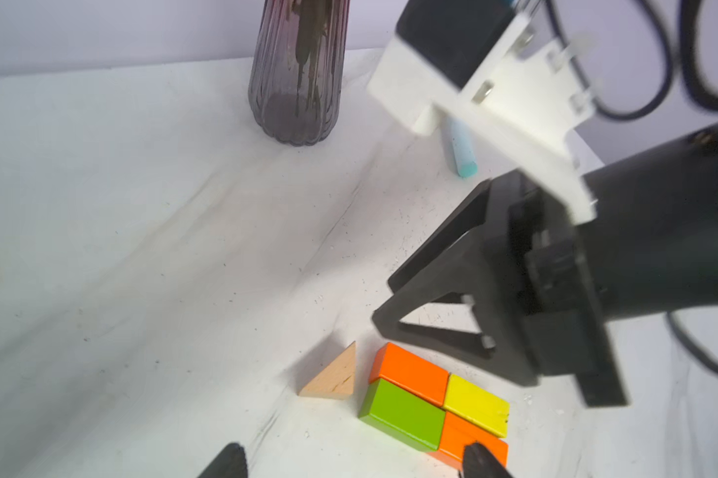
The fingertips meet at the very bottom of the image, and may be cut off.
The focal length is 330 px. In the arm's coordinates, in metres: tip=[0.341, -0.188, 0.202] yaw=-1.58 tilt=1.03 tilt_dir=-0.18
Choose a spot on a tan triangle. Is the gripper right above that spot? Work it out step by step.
Tan triangle: at (332, 384)
Where the gripper would land: (289, 477)
Offset right in the picture ≈ 0.023 m
Offset up in the picture ≈ 0.057 m
Picture right, in the arm's axes = (cos(yaw), sin(yaw)) = (cos(-1.58), sin(-1.58)) = (-0.009, -1.000)
Picture up, in the arm's axes = (-sin(yaw), cos(yaw)) = (1.000, -0.009)
Move = offset right · picture right + offset up · picture up = 0.023 · (-0.009, -1.000) + 0.057 · (1.000, -0.009) = (0.057, -0.024) m
Goal = tip + move = (0.341, -0.188) + (0.057, -0.024) = (0.398, -0.212) m
Distance to move = √(0.057² + (-0.024)²) = 0.062 m
Lined up (within 0.02 m)? 0.062 ≥ 0.02, so no
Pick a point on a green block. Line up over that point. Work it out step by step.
Green block: at (401, 415)
Where the gripper would land: (289, 477)
Offset right in the picture ≈ 0.080 m
Offset up in the picture ≈ 0.039 m
Picture right, in the arm's axes = (cos(yaw), sin(yaw)) = (cos(-1.58), sin(-1.58)) = (-0.009, -1.000)
Picture up, in the arm's axes = (-sin(yaw), cos(yaw)) = (1.000, -0.009)
Move = offset right · picture right + offset up · picture up = 0.080 · (-0.009, -1.000) + 0.039 · (1.000, -0.009) = (0.038, -0.080) m
Goal = tip + move = (0.341, -0.188) + (0.038, -0.080) = (0.379, -0.268) m
Distance to move = √(0.038² + (-0.080)²) = 0.089 m
Lined up already (within 0.02 m)? 0.089 ≥ 0.02, so no
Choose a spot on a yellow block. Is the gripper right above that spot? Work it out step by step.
Yellow block: at (480, 406)
Where the gripper would land: (289, 477)
Offset right in the picture ≈ 0.154 m
Offset up in the picture ≈ 0.048 m
Picture right, in the arm's axes = (cos(yaw), sin(yaw)) = (cos(-1.58), sin(-1.58)) = (-0.009, -1.000)
Picture up, in the arm's axes = (-sin(yaw), cos(yaw)) = (1.000, -0.009)
Move = offset right · picture right + offset up · picture up = 0.154 · (-0.009, -1.000) + 0.048 · (1.000, -0.009) = (0.047, -0.154) m
Goal = tip + move = (0.341, -0.188) + (0.047, -0.154) = (0.388, -0.342) m
Distance to move = √(0.047² + (-0.154)²) = 0.161 m
Lined up (within 0.02 m)? 0.161 ≥ 0.02, so no
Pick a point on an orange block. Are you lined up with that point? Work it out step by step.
Orange block: at (401, 368)
Where the gripper would land: (289, 477)
Offset right in the picture ≈ 0.081 m
Offset up in the picture ≈ 0.074 m
Picture right, in the arm's axes = (cos(yaw), sin(yaw)) = (cos(-1.58), sin(-1.58)) = (-0.009, -1.000)
Picture up, in the arm's axes = (-sin(yaw), cos(yaw)) = (1.000, -0.009)
Move = offset right · picture right + offset up · picture up = 0.081 · (-0.009, -1.000) + 0.074 · (1.000, -0.009) = (0.073, -0.082) m
Goal = tip + move = (0.341, -0.188) + (0.073, -0.082) = (0.414, -0.270) m
Distance to move = √(0.073² + (-0.082)²) = 0.110 m
Lined up (within 0.02 m)? 0.110 ≥ 0.02, so no
